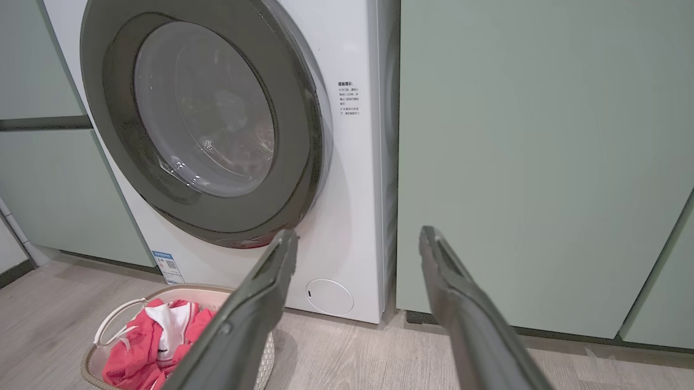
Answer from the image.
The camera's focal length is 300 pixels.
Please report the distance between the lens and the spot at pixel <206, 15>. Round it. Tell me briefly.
Estimated at 42 cm.
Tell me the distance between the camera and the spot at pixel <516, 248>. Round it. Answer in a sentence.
I'd say 49 cm.
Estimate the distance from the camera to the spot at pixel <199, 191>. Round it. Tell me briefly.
Close to 62 cm.
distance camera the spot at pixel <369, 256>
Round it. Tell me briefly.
Somewhere near 58 cm.
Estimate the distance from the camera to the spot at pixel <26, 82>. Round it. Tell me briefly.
Depth: 62 cm.
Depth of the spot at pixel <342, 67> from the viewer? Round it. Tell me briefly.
42 cm, roughly.
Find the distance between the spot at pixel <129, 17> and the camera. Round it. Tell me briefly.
45 cm, roughly.
